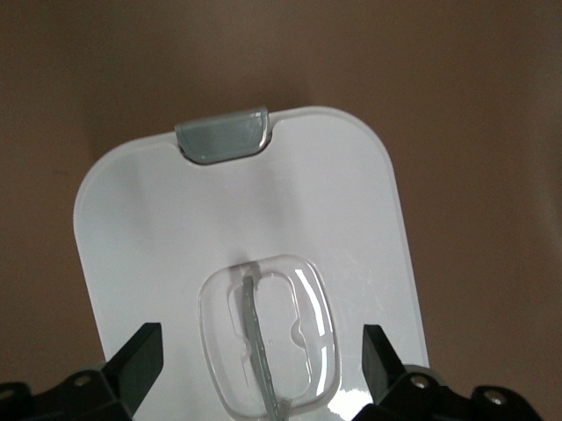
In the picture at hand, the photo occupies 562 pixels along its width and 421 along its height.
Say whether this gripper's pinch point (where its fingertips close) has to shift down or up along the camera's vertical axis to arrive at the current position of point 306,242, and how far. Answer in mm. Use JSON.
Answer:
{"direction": "up", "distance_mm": 42}

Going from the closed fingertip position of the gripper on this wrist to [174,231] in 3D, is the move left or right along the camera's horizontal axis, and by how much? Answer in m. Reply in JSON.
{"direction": "left", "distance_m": 0.064}

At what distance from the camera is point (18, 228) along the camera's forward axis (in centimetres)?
36.2

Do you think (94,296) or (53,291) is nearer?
(94,296)

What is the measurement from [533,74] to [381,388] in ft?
1.527

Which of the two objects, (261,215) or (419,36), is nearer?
(261,215)

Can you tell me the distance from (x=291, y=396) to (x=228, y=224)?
0.141 meters

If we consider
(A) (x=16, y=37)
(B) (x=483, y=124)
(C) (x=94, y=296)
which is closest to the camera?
(C) (x=94, y=296)

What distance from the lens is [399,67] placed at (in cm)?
39.7

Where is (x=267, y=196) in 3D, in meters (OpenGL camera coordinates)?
(-0.011, 0.012, -0.236)

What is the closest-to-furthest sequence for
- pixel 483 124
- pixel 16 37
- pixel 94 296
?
pixel 94 296, pixel 16 37, pixel 483 124

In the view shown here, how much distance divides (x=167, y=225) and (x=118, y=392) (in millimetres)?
130

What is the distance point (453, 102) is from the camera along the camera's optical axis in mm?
407

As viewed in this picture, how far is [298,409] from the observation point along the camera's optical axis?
0.259 meters

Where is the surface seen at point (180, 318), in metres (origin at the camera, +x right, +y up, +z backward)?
(-0.072, -0.073, -0.238)

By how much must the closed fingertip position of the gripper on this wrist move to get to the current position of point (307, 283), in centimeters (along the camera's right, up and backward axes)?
(2.8, 1.1, -8.5)

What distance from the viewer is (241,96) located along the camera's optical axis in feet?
1.245

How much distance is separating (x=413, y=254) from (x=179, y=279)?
0.291 m

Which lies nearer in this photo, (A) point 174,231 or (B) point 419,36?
(A) point 174,231

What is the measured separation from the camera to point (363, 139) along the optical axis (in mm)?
239

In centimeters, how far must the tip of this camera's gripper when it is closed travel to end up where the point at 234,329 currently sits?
8.9

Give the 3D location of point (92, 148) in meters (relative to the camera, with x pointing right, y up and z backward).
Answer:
(-0.207, 0.071, -0.365)

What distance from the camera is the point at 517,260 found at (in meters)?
0.429

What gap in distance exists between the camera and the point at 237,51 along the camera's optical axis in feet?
1.232

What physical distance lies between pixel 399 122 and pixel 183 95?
0.816 feet

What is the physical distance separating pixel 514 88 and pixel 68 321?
590mm

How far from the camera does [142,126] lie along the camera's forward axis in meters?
0.370
